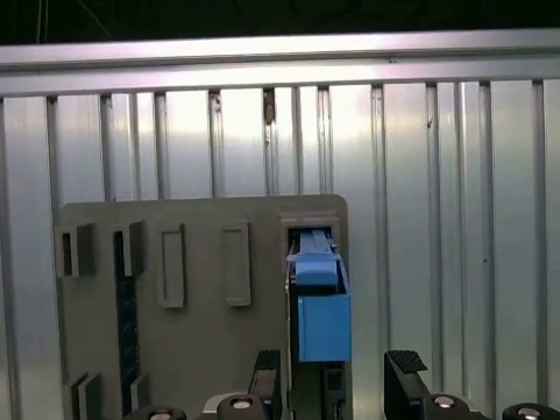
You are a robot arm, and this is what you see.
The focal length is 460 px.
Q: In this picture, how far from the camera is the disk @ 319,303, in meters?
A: 0.183 m
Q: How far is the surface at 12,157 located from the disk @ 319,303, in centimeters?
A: 28.0 cm
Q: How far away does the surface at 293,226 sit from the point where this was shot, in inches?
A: 11.8 in
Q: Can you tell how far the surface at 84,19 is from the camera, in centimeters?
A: 108.5 cm
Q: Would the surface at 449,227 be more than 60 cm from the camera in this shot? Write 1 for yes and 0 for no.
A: 0
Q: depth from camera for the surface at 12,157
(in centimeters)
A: 34.9 cm
